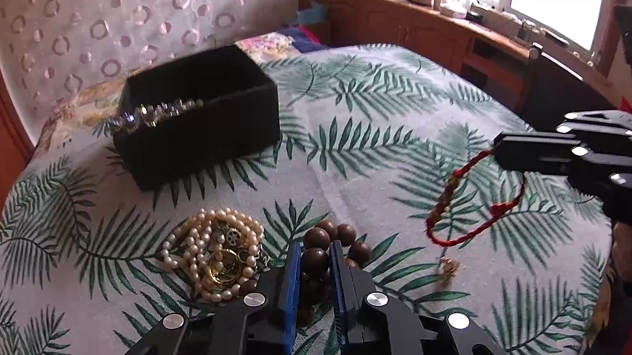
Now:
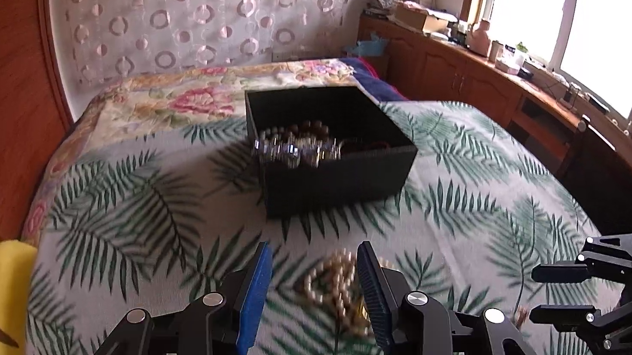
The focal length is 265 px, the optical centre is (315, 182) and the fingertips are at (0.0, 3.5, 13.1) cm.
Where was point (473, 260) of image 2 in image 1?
[373, 203]
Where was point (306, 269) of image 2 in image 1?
[167, 234]
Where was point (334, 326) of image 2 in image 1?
[189, 293]
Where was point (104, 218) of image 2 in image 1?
[31, 222]
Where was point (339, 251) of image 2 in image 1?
[198, 211]
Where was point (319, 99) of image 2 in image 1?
[194, 66]
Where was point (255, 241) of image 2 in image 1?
[129, 215]
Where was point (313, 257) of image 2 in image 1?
[176, 221]
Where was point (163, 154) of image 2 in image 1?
[75, 154]
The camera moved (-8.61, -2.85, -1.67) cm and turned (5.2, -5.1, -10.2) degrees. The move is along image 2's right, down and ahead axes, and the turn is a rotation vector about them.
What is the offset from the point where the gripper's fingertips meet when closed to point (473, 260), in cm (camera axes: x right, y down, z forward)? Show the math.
Match in image 1: (373, 203)
Lens distortion: too large to triangulate
Depth ≈ 19.3 cm
Right of the camera ≈ 13.7 cm
Down from the camera ≈ 6.7 cm
Offset = (right, down, depth) - fingertips = (13.7, 6.7, 19.3) - (0.0, 3.5, 13.1) = (13.7, 3.2, 6.2) cm
Between the fingers? no
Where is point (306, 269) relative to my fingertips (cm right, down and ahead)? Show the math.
Match in image 1: (167, 234)
Lens distortion: too large to triangulate
Depth ≈ 18.2 cm
Right of the camera ≈ -0.6 cm
Down from the camera ≈ 6.2 cm
Offset = (right, down, depth) - fingertips = (-0.6, 6.2, 18.2) - (0.0, 3.5, 13.1) = (-0.6, 2.7, 5.1) cm
Between the fingers? no
